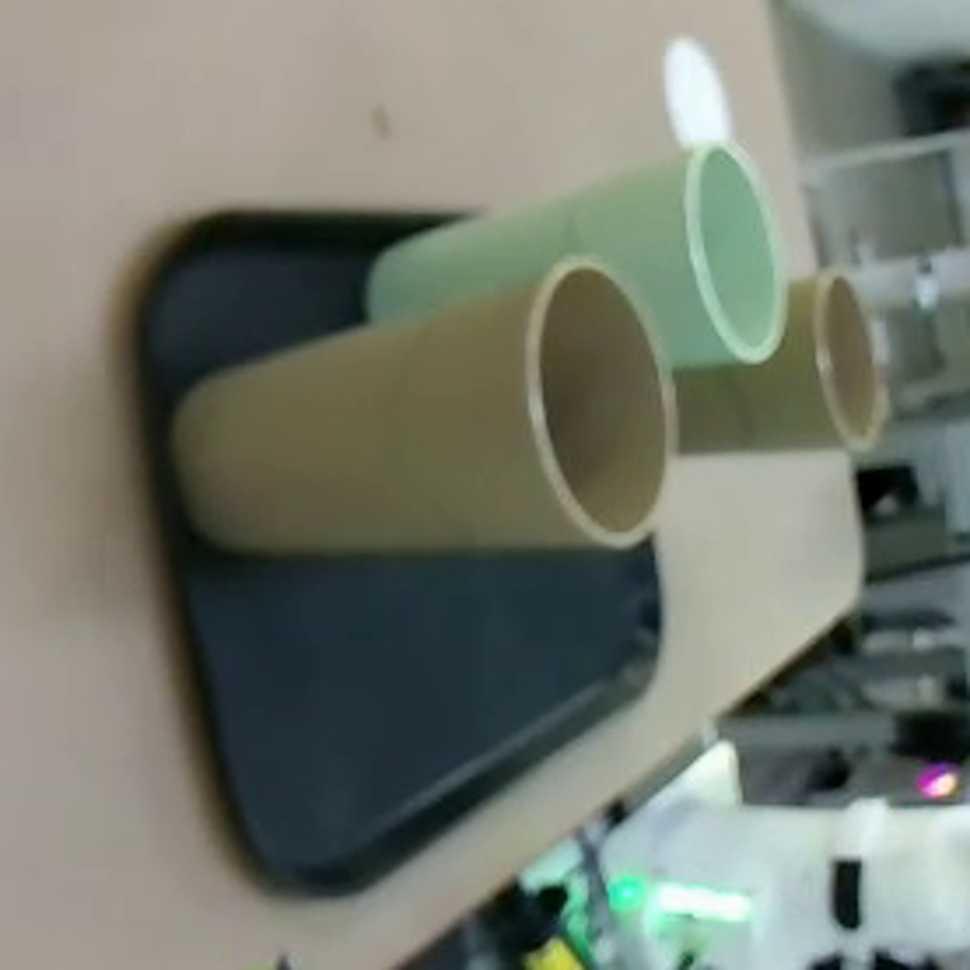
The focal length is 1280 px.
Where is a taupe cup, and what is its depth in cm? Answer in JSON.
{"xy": [502, 421], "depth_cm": 35.0}
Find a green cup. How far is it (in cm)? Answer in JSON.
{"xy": [681, 229], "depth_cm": 44.8}
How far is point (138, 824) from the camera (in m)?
0.405
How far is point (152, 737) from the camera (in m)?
0.416
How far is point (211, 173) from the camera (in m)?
0.464
